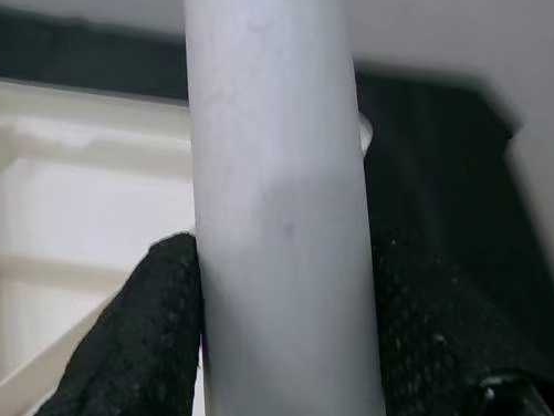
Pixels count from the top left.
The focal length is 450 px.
Q1. Quick check: how far is the spot at x=267, y=227 from the spot at x=228, y=138 (centimetres)? Round it.
A1. 2 centimetres

Q2. Camera distance of the spot at x=328, y=12 (centimetres)? Round it.
A2. 9 centimetres

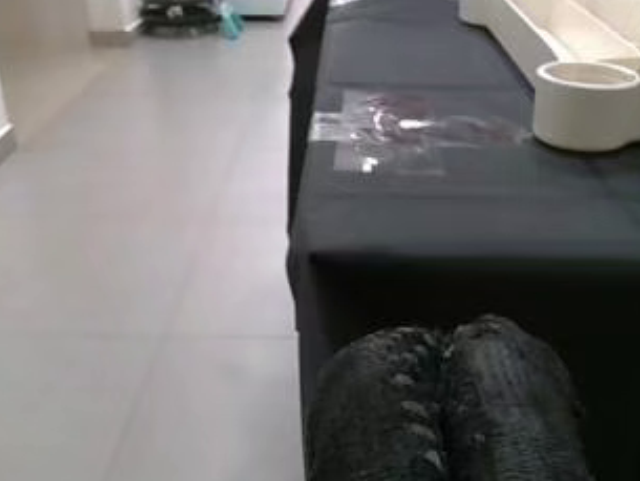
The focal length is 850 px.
Q3. Quick check: how far is the spot at x=431, y=5 from the spot at x=517, y=410 (centimetres)? Round it.
A3. 80 centimetres

Q4. Camera distance of the spot at x=477, y=177 (centimetres)? Round it.
A4. 42 centimetres

